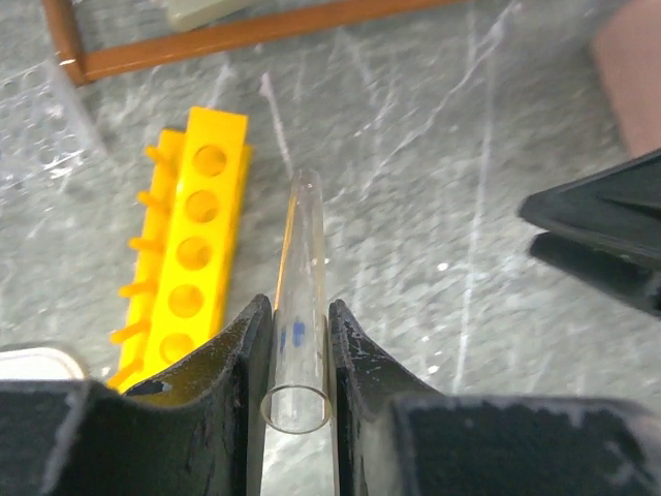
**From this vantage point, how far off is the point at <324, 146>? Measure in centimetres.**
40.5 centimetres

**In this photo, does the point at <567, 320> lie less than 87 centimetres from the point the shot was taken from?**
yes

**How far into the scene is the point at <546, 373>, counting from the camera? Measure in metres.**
0.429 metres

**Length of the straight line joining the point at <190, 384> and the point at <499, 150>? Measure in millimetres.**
418 millimetres

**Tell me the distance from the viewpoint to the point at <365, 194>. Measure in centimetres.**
40.9 centimetres

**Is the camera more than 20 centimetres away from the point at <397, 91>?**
yes

